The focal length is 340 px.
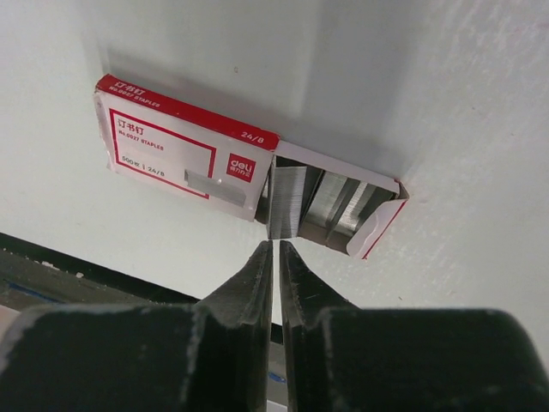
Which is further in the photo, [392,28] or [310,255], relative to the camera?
[310,255]

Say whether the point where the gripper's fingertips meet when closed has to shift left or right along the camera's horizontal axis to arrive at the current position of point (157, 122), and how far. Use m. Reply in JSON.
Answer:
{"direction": "left", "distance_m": 0.043}

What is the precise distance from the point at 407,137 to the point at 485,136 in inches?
0.88

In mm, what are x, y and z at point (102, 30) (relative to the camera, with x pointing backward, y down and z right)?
(-113, -61, -60)

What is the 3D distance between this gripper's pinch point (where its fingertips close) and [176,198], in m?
0.054

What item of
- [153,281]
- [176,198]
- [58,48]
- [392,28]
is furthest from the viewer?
[153,281]

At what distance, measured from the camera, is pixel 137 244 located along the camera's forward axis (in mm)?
199

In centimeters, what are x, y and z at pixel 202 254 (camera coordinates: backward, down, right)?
(-18.8, 2.5, -4.3)

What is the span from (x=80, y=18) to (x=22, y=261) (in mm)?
214

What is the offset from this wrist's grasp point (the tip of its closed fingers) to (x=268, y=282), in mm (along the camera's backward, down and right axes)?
(56, 4, -1)

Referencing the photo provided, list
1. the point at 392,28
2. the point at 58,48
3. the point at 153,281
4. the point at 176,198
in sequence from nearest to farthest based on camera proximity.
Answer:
the point at 392,28 < the point at 58,48 < the point at 176,198 < the point at 153,281

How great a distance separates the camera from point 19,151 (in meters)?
0.171

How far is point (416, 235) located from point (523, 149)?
49mm

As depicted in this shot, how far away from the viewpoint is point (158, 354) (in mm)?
31

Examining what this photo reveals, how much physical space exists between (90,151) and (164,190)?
0.038 m

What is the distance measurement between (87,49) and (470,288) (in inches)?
7.22

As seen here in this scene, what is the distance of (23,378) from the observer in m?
0.030

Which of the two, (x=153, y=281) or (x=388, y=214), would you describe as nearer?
(x=388, y=214)

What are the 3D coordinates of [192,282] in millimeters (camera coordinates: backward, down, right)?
(-211, 47, -54)

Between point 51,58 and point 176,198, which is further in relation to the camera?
point 176,198

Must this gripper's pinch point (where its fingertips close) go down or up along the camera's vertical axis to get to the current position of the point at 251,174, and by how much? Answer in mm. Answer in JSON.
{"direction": "up", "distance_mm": 30}

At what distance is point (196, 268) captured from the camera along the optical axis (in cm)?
19.9

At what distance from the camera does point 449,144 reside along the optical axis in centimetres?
10.7

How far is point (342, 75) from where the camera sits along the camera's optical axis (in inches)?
4.01

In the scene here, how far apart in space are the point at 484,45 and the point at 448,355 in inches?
3.47

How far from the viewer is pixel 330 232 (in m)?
0.144

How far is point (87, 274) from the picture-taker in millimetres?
239
